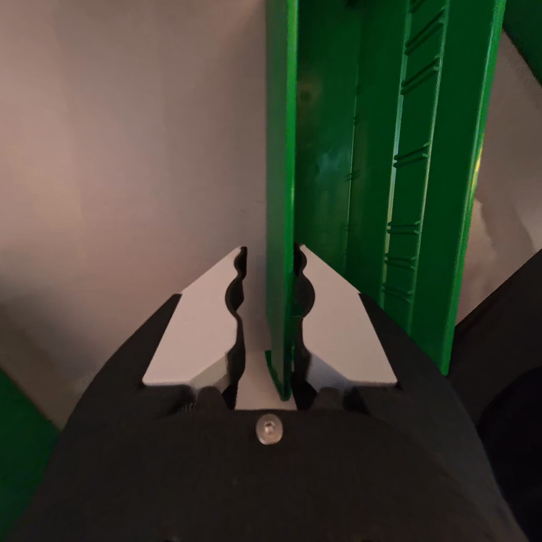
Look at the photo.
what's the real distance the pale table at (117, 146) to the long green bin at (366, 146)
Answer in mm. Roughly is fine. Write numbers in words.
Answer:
One hundred ninety-two millimetres.
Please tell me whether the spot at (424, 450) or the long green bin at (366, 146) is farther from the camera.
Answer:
The long green bin at (366, 146).
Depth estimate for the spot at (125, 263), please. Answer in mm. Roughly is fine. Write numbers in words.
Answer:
One hundred eighty-three millimetres.
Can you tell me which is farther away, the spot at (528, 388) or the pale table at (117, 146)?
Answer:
The spot at (528, 388).
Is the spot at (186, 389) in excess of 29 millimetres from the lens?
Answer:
Yes.
